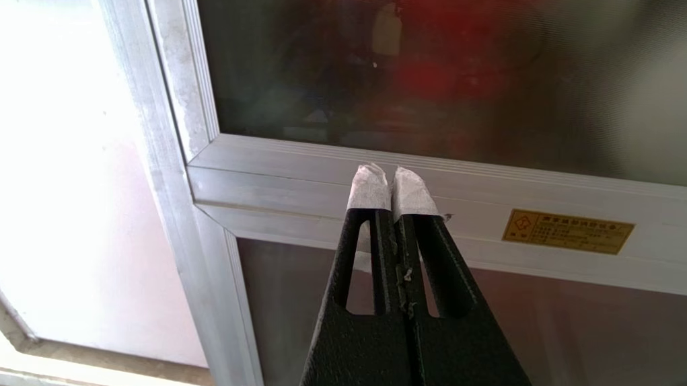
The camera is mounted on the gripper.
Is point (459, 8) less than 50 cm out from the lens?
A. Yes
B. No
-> A.
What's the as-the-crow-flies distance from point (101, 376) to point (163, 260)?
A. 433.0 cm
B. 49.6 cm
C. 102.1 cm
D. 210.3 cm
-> B.
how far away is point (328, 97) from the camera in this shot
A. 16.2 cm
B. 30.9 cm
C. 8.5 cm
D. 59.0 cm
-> B.
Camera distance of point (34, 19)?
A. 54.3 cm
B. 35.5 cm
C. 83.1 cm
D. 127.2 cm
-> A.
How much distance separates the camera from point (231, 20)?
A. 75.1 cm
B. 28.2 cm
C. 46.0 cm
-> B.
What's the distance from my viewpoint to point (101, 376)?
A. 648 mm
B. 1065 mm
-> B.
